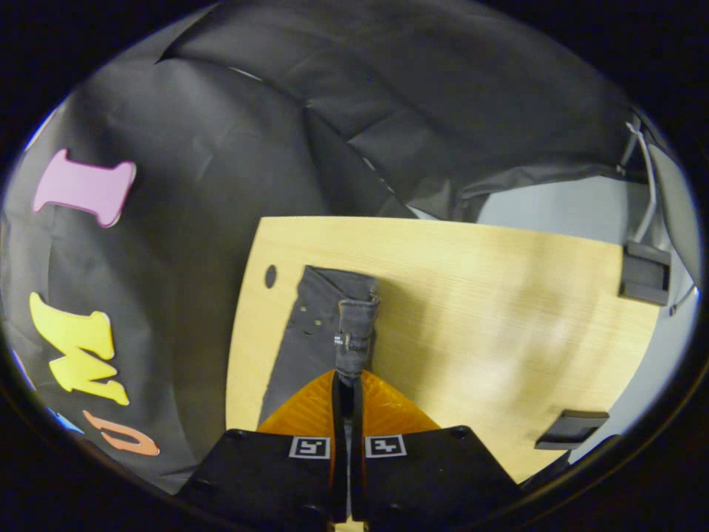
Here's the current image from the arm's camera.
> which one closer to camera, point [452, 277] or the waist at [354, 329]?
The waist at [354, 329]
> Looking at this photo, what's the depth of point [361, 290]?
31.0 centimetres
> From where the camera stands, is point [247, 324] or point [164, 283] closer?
Point [164, 283]
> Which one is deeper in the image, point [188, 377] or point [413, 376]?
Point [188, 377]
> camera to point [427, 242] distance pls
28.1 centimetres
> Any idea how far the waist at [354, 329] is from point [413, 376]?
18.4 centimetres
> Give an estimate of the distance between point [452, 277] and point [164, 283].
60.5 centimetres
